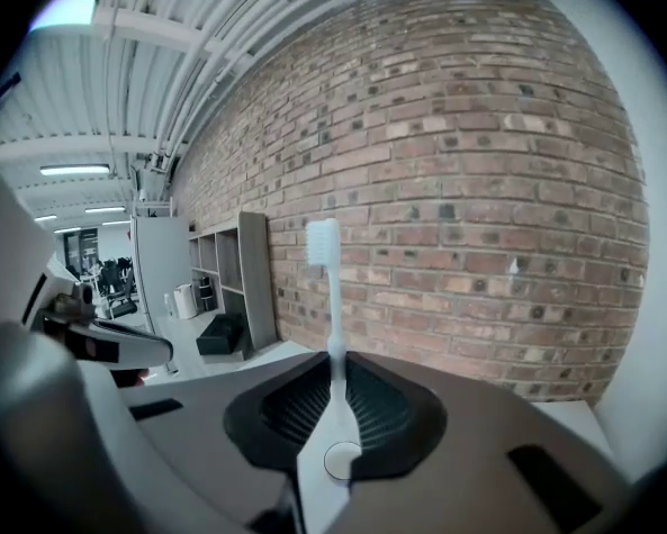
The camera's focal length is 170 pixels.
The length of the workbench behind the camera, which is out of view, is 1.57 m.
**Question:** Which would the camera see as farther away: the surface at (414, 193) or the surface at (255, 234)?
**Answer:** the surface at (255, 234)

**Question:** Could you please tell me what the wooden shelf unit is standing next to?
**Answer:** The wooden shelf unit is standing next to the brick wall.

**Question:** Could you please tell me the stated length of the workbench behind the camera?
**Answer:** It is 1.57 m.

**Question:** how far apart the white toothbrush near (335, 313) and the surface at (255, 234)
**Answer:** about 66.4 centimetres

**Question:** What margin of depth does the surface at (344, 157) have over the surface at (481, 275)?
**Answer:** about 15.2 centimetres

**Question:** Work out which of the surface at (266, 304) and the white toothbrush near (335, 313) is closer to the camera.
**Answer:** the white toothbrush near (335, 313)

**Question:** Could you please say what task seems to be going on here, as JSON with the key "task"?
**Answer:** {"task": "holding a toothbrush in the gripper, perhaps to move it or put it somewhere"}

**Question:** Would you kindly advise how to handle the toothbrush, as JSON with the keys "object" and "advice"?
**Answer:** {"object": "toothbrush", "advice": "Grip it gently by the handle and keep the bristles from touching other surfaces."}

